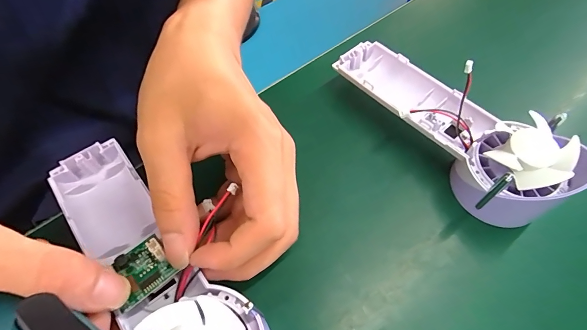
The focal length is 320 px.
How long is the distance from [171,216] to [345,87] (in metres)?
0.173

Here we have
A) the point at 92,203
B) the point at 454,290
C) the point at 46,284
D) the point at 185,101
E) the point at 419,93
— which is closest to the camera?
the point at 46,284

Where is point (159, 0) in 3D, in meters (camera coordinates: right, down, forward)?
(-0.106, -0.130, 0.274)

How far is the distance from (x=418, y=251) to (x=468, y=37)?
36.71 inches

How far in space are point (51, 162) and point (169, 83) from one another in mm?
181

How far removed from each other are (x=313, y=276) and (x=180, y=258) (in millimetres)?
77

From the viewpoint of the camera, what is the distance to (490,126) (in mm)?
208

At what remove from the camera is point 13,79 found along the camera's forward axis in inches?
8.76

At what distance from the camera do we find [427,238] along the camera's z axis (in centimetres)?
20.3

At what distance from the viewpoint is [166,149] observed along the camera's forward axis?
162 millimetres

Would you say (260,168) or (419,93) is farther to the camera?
(419,93)

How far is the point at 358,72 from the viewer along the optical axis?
252mm

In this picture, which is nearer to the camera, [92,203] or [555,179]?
[555,179]

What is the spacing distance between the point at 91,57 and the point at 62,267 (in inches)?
8.37

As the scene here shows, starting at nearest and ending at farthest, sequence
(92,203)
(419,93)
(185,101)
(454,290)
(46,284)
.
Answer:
(46,284) < (185,101) < (92,203) < (419,93) < (454,290)

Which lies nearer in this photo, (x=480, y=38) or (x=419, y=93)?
(x=419, y=93)

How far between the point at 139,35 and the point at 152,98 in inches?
5.89

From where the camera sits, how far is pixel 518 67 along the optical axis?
733mm

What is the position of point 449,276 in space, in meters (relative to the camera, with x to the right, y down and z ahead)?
(0.392, 0.280, 0.773)

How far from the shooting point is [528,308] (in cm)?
63.8

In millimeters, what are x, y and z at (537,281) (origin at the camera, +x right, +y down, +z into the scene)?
(499, 238, 616)

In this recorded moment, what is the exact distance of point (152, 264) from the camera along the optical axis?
0.169 m

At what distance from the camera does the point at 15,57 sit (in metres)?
0.214
